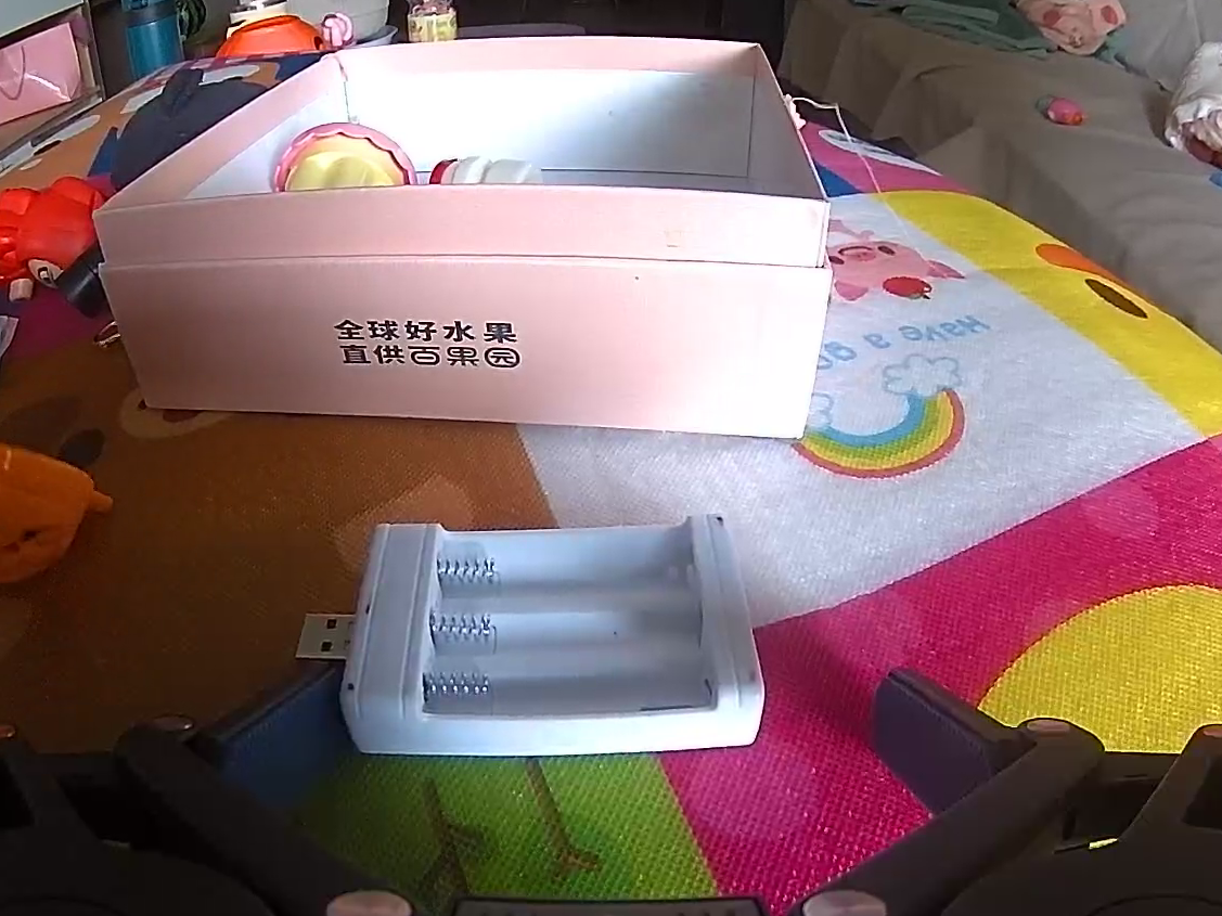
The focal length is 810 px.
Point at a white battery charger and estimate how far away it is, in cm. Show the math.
Location: (554, 635)
Endpoints: (349, 644), (752, 632)
Apparent span = √((752 - 349)² + (644 - 632)²) = 403 px
Actual span ≈ 7.3 cm
Depth = focal length · actual span / apparent span = 810 · 7.3 / 403 = 14.7 cm
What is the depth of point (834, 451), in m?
0.205
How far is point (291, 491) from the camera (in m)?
0.196
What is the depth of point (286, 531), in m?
0.186
